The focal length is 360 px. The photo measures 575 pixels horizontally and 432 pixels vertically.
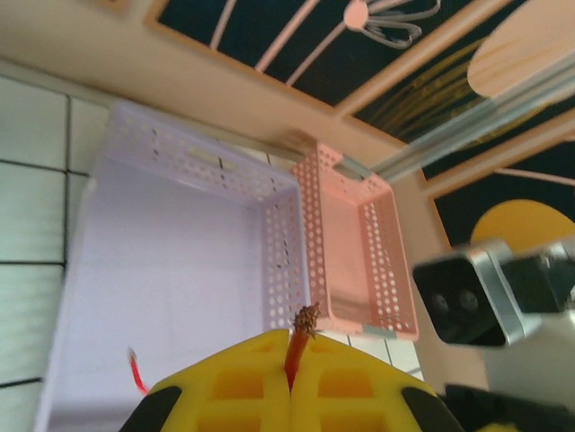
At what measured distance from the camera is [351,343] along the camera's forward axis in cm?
56.9

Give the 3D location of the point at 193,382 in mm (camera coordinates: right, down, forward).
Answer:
(-17, 31, 66)

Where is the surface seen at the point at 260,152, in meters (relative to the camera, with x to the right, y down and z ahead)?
(-0.043, -0.113, 0.614)

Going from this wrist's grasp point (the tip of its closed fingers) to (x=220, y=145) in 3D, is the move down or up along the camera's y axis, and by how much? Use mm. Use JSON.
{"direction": "up", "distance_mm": 120}

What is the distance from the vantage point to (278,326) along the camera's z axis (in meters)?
0.44

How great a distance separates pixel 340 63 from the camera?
499mm

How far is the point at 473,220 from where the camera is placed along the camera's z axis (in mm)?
693

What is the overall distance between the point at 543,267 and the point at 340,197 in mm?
558

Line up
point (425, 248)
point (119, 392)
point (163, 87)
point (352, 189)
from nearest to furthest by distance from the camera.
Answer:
point (119, 392), point (163, 87), point (352, 189), point (425, 248)

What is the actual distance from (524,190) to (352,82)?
37.6 cm

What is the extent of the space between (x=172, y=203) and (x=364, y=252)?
1.269 ft

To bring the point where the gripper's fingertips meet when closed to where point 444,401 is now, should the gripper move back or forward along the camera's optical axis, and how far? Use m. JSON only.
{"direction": "forward", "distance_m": 0.070}

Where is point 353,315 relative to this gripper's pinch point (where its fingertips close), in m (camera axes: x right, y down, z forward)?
(0.112, 0.128, 0.499)

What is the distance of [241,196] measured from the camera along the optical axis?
1.663 feet

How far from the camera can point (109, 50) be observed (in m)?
0.40

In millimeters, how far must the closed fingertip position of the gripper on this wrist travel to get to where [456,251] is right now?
107

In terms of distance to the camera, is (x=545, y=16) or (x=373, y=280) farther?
(x=373, y=280)

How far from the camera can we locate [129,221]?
15.52 inches

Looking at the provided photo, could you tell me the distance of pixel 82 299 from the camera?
0.33m

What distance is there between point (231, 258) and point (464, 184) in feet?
1.67

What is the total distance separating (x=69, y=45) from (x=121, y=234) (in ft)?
0.71

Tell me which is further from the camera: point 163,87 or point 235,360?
point 163,87

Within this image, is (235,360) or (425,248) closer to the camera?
(235,360)

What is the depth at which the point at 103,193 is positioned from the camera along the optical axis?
0.39 metres

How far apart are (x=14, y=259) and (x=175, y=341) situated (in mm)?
169

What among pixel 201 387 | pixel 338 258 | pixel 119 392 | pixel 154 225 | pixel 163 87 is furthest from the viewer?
pixel 338 258

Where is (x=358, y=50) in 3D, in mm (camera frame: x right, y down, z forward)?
(99, -228, 484)
